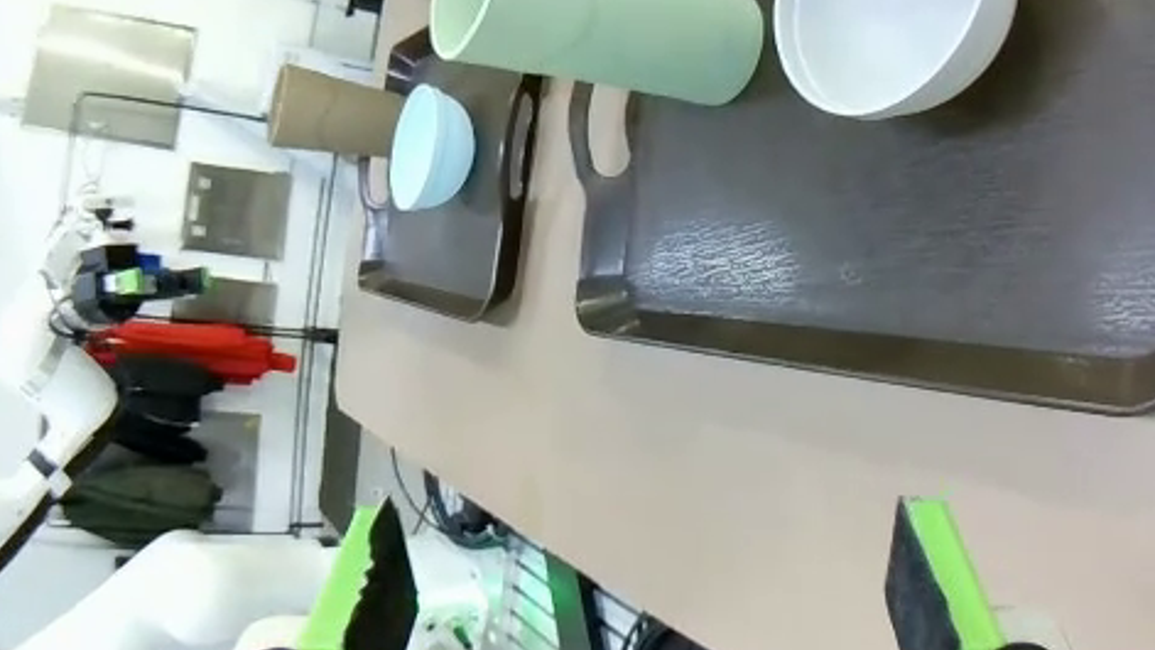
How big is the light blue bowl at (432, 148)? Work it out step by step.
Physical span ≈ 10.2 cm
Edge pixels: (432, 89), (432, 207)
Span in the image = 207 − 89 = 118 px
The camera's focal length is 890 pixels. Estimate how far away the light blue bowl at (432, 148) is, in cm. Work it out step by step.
Depth = focal length × physical span ÷ span in the image = 890 × 10.2 ÷ 118 = 76.9 cm
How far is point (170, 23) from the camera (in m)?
3.754
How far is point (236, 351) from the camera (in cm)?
388.6
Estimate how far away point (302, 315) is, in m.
4.305
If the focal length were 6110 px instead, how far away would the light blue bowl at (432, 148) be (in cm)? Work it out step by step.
Depth = focal length × physical span ÷ span in the image = 6110 × 10.2 ÷ 118 = 528.2 cm
